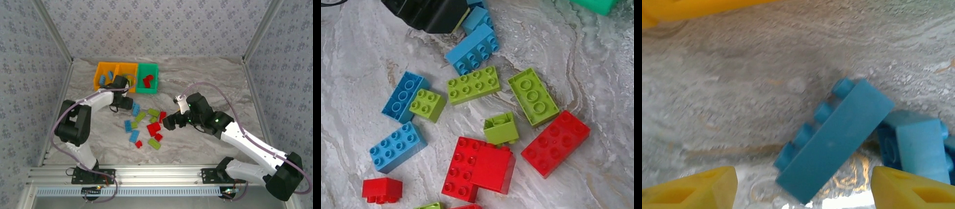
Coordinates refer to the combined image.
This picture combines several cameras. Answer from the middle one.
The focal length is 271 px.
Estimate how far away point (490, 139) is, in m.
0.272
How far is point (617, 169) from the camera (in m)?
0.253
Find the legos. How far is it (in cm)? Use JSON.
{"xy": [556, 141], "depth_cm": 26.2}
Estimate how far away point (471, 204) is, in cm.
26.0
